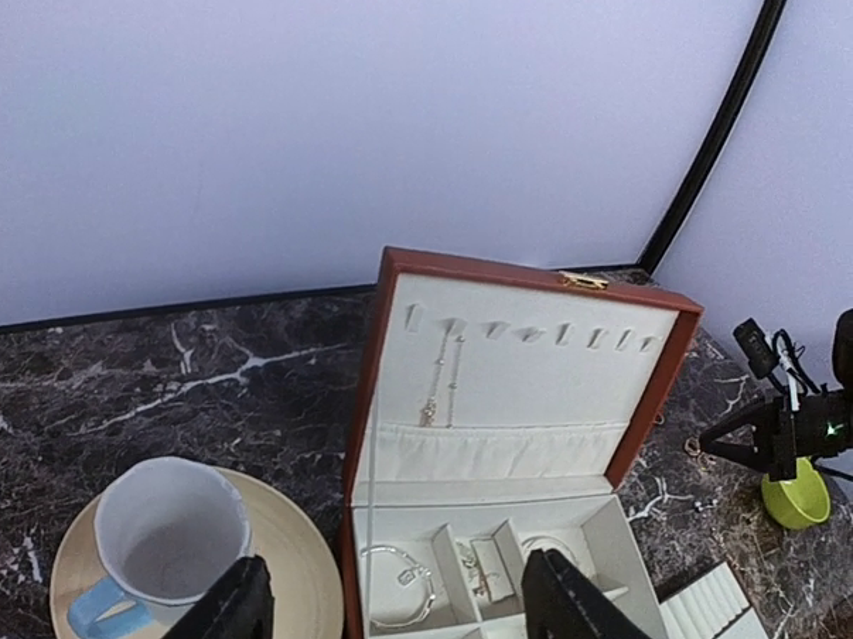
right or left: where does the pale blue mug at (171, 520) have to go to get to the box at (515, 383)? right
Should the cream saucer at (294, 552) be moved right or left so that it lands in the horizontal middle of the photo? right
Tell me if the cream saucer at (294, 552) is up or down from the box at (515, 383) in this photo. down
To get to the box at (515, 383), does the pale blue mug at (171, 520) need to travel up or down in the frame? up
